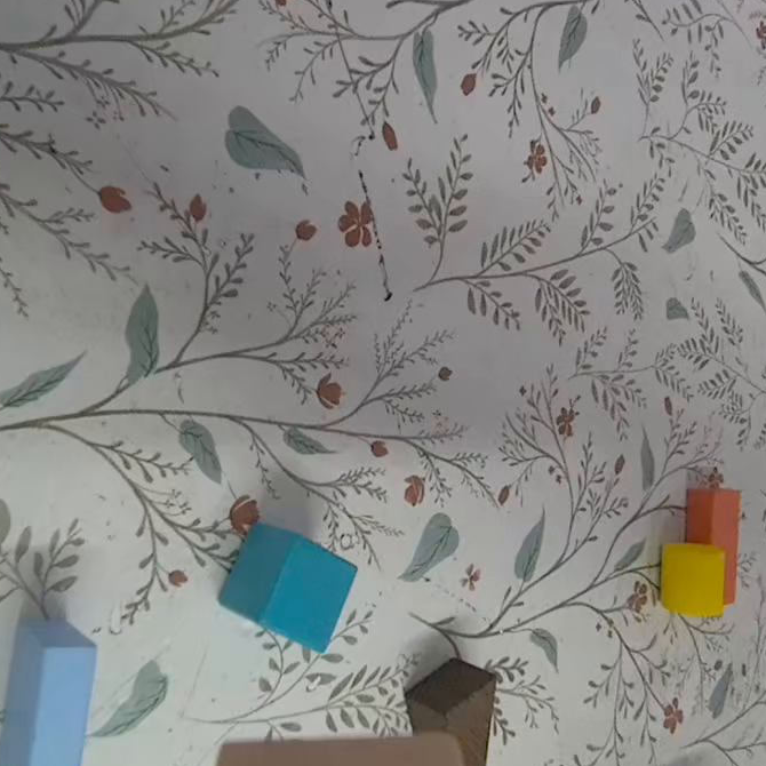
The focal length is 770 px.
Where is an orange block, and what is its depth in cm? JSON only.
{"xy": [713, 508], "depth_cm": 42.0}
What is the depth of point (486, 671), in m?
0.31
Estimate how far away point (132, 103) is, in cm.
24.1
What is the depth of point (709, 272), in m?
0.43
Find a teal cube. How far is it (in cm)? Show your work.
Location: (287, 589)
Edges: (236, 559), (341, 611)
Apparent size = √((341 − 236)² + (611 − 559)²) = 117 px
True size ≈ 3.9 cm
Distance = focal length × true size / apparent size = 770 × 3.9 / 117 = 25.7 cm
